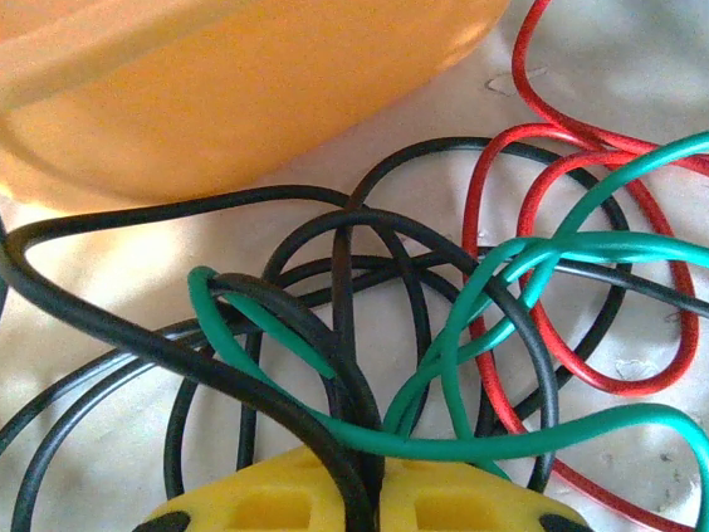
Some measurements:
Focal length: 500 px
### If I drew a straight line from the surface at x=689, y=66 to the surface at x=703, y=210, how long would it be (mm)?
42

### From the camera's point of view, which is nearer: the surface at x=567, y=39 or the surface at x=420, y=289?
surface at x=420, y=289

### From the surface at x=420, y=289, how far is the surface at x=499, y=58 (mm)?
70

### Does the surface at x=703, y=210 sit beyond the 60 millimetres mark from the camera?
Yes.

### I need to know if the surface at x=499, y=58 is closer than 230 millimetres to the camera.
Yes.

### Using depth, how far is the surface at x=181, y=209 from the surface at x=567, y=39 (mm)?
110

